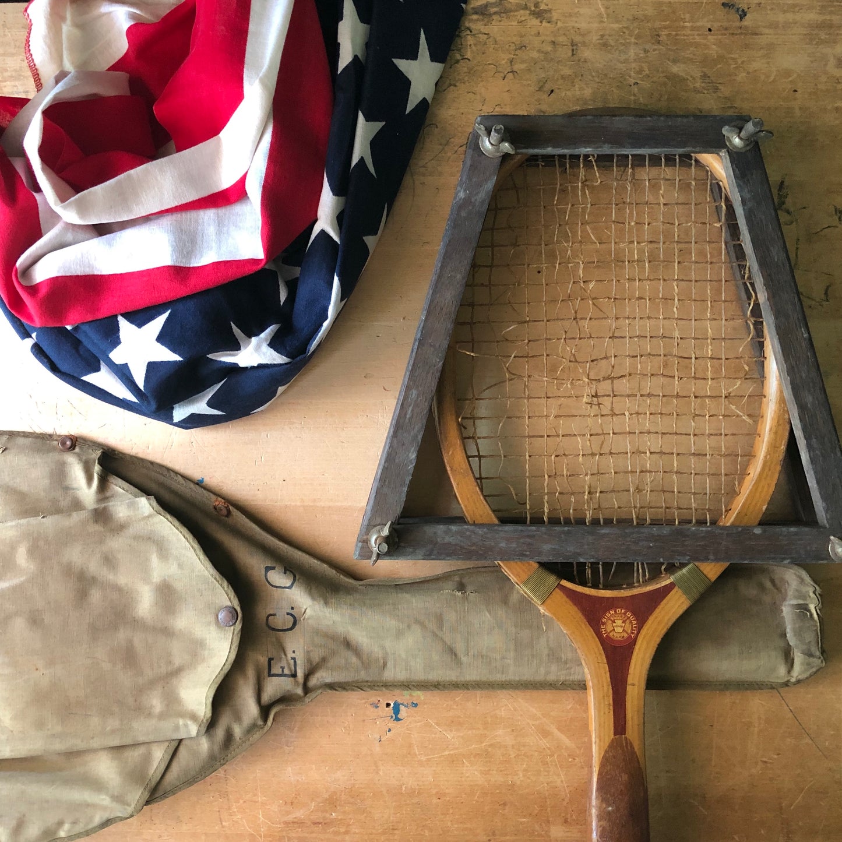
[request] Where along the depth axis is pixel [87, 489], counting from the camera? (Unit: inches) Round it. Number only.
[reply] 25
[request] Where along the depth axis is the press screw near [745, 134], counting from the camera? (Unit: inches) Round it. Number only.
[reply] 21
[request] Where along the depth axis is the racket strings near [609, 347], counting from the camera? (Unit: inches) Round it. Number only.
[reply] 25
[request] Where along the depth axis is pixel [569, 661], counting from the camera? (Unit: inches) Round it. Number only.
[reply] 24
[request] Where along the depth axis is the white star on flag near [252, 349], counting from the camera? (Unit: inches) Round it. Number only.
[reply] 24
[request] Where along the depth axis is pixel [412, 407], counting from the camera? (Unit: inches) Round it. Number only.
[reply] 22
